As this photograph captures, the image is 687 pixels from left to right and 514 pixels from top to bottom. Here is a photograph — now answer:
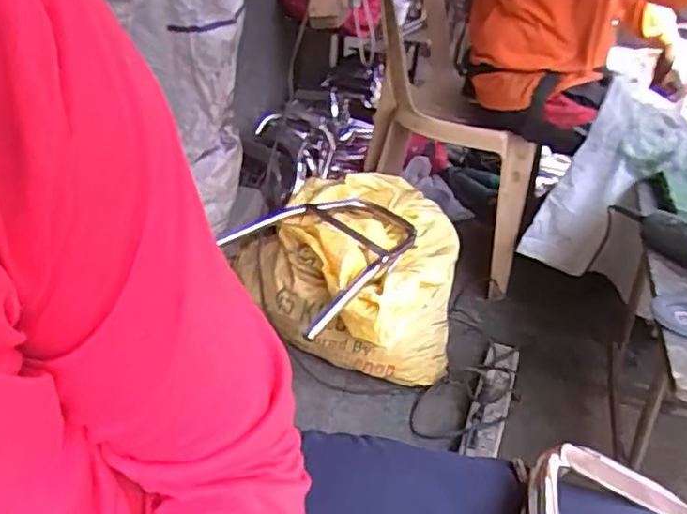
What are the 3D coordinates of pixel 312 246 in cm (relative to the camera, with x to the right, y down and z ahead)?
(-5.7, -2.1, 114.5)

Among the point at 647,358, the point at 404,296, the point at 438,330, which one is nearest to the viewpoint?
the point at 404,296

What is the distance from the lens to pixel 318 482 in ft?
1.389

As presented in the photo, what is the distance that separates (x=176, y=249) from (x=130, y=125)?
54 mm

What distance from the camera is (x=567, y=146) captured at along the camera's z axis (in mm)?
1281

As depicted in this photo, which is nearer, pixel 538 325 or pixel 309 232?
pixel 309 232

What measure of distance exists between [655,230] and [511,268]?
0.465 m

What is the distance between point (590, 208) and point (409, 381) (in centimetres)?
54.5

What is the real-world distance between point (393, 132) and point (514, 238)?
1.537ft

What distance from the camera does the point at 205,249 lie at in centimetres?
25.2

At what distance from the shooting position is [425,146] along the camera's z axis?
1833 mm

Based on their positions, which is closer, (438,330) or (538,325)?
(438,330)

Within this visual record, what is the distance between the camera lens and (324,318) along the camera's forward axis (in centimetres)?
105.6

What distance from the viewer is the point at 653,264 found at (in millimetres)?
977

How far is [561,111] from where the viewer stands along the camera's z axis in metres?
1.209

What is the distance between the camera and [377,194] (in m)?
1.354

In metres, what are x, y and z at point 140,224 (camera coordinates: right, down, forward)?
(-0.067, -0.011, 0.204)

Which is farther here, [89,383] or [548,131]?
[548,131]

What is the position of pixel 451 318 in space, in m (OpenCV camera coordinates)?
(0.251, 0.142, 1.420)

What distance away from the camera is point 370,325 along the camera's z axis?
1.050m

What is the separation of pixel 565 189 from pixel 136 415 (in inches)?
47.64

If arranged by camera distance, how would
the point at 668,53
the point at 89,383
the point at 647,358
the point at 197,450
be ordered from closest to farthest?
1. the point at 89,383
2. the point at 197,450
3. the point at 647,358
4. the point at 668,53

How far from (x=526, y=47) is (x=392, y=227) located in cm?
47.1
